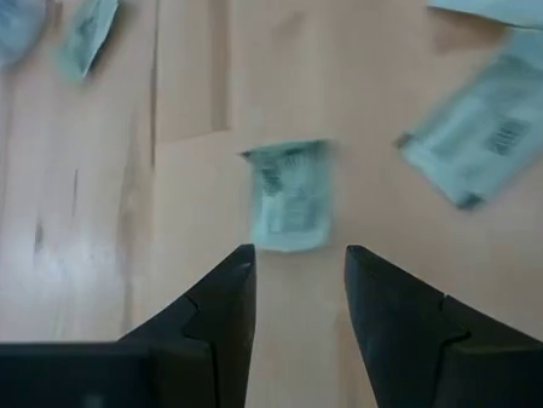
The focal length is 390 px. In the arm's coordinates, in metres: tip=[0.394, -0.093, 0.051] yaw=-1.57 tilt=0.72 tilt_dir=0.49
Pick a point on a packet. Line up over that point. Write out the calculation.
Packet: at (290, 195)
Where the gripper would land: (336, 273)
Offset right in the image ≈ -0.015 m
Offset up in the image ≈ 0.030 m
Image right, in the arm's axes = (cos(yaw), sin(yaw)) = (cos(-1.57), sin(-1.57)) = (0.001, -1.000)
Image up, in the arm's axes = (-sin(yaw), cos(yaw)) = (1.000, 0.001)
Move = offset right × image right + offset up × image up = -0.015 × (0.001, -1.000) + 0.030 × (1.000, 0.001) = (0.030, 0.015) m
Goal = tip + move = (0.394, -0.093) + (0.030, 0.015) = (0.424, -0.078) m
Distance to move = √(0.030² + 0.015²) = 0.034 m
Lined up to begin with (within 0.02 m)? 0.034 ≥ 0.02, so no
